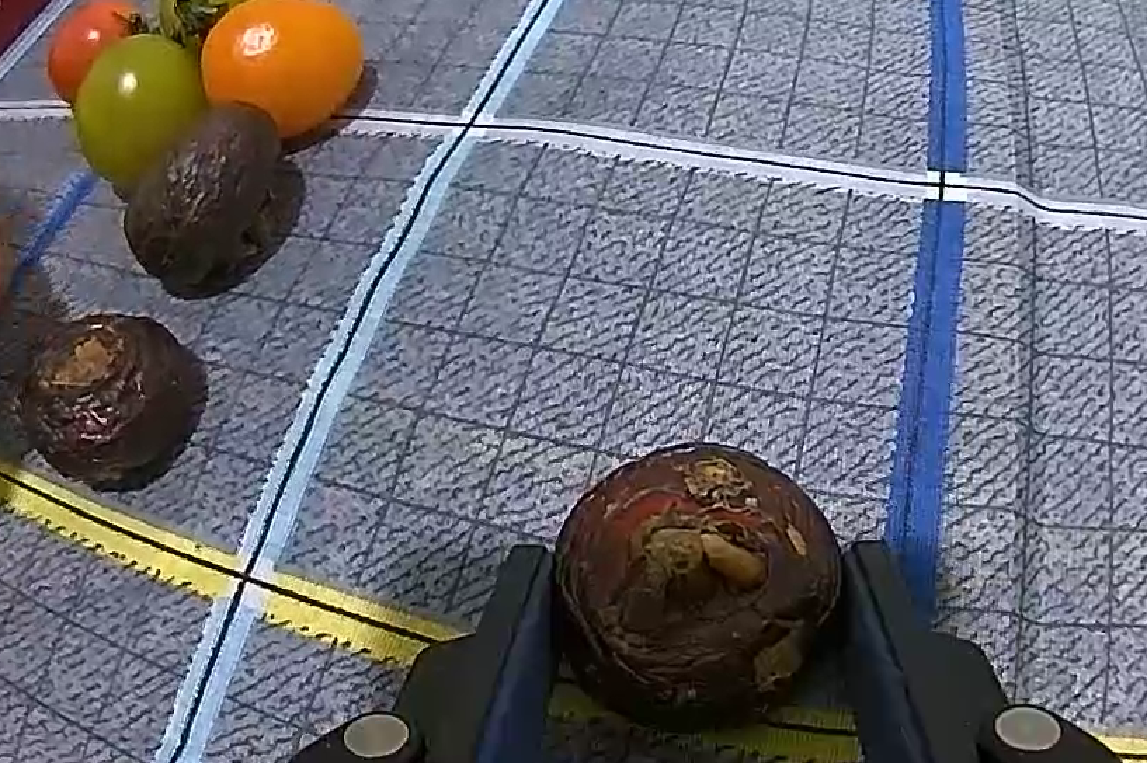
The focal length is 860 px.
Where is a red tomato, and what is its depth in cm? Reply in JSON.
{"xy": [104, 20], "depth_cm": 18.4}
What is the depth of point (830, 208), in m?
0.168
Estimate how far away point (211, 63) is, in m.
0.164
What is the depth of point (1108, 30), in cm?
20.5
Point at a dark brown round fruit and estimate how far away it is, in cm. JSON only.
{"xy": [212, 211], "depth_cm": 14.5}
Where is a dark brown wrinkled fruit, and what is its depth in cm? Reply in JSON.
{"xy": [697, 571], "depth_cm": 10.3}
